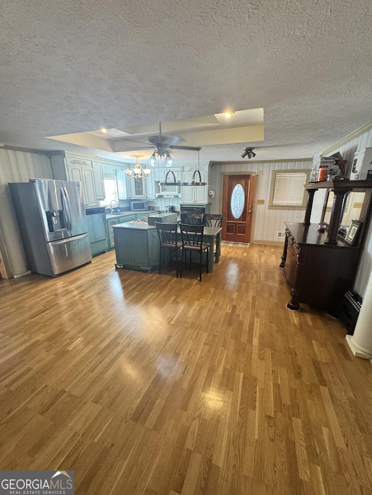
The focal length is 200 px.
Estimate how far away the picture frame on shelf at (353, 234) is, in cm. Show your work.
Opposite edges: (357, 220), (349, 244)
Physical span ≈ 30.6 cm
Apparent span = sqrt((357 - 349)^2 + (244 - 220)^2) = 25 px
Distance = focal length * physical span / apparent span = 200 * 30.6 / 25 = 244.8 cm
